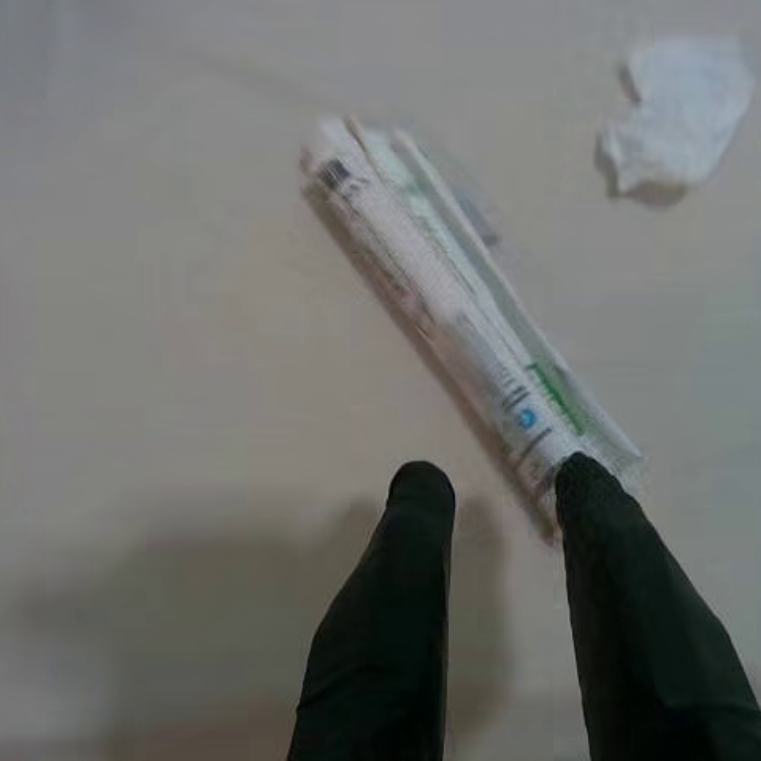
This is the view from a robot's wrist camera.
Q1. which direction does the long white wrapper need to be dragged to reach the small crumpled white tissue, right or left? Format: JSON
A1. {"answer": "right"}

Q2. Image-space vertical direction needed to move the small crumpled white tissue onto the long white wrapper: up or down? Format: JSON
A2. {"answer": "down"}

Q3. Is the measured width of the small crumpled white tissue above 81 millimetres? Format: JSON
A3. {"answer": false}

